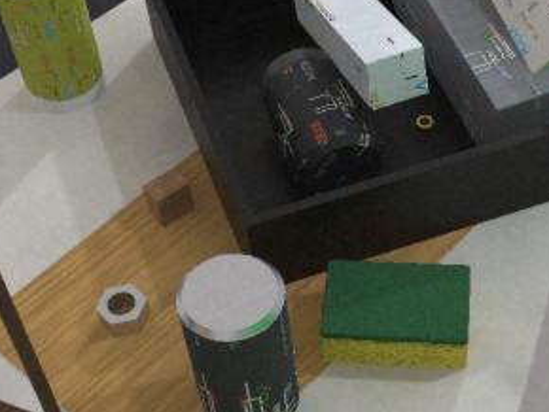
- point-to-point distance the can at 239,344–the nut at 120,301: 187 mm
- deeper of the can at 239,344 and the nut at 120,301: the nut
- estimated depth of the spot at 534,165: 879 mm
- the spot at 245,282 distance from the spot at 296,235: 121 mm
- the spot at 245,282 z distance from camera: 737 mm
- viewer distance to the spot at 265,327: 719 mm
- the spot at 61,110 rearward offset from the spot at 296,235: 171 mm
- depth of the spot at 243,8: 1077 mm
